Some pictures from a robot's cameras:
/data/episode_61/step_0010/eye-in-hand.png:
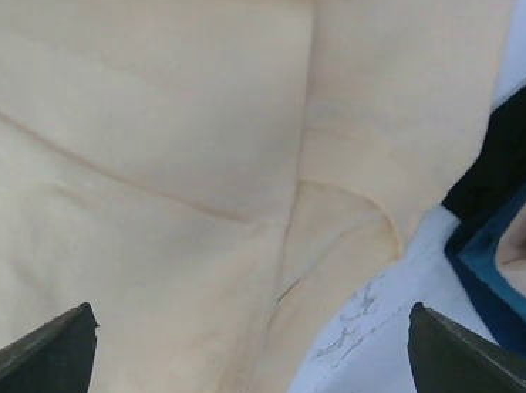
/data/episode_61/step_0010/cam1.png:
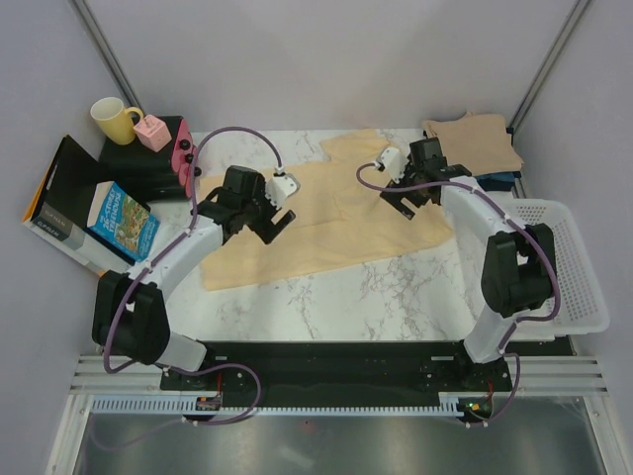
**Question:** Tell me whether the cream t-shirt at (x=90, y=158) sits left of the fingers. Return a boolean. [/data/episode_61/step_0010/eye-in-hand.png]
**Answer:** True

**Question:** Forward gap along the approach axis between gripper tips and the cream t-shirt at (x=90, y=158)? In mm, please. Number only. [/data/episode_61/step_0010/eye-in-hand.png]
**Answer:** 89

